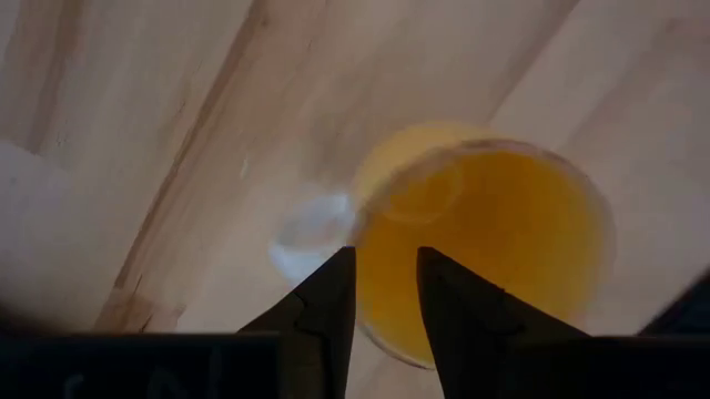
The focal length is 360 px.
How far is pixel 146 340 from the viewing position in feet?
0.115

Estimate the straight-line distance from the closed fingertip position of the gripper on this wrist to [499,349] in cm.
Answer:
5.4

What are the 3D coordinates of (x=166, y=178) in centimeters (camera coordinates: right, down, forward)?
(-10.8, -1.4, 20.3)

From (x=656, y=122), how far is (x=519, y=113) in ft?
0.280

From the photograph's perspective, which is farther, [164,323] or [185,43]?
[164,323]

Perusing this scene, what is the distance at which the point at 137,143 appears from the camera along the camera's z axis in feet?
0.640

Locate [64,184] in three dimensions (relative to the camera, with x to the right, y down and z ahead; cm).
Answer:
(-16.5, -1.1, 20.1)

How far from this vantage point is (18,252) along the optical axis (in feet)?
0.701

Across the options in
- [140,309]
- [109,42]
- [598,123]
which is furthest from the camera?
[140,309]

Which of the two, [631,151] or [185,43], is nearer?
[185,43]

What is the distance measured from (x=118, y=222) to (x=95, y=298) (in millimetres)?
60

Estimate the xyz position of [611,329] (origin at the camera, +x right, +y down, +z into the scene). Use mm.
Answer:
(192, 95, 268)

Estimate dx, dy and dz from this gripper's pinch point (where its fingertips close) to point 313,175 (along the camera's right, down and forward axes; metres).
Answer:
(-0.036, -0.035, 0.099)

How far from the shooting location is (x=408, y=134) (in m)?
0.202

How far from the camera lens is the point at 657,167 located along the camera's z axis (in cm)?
22.1

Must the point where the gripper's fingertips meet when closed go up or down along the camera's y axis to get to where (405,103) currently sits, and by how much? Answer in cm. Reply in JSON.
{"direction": "up", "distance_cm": 7.4}

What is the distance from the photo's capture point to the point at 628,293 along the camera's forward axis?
0.256 m

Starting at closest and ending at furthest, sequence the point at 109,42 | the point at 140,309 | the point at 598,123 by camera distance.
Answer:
the point at 109,42 < the point at 598,123 < the point at 140,309

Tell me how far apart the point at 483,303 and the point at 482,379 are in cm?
1.4

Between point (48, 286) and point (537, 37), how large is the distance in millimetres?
324

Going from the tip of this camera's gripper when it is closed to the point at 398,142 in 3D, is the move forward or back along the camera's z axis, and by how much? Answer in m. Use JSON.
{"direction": "forward", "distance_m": 0.093}

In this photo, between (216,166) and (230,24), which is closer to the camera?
(230,24)

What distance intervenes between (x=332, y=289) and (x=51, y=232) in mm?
222

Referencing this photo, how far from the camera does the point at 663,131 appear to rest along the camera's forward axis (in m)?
0.213

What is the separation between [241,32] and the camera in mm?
179

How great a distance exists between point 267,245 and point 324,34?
125 mm

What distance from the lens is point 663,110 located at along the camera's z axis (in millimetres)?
208
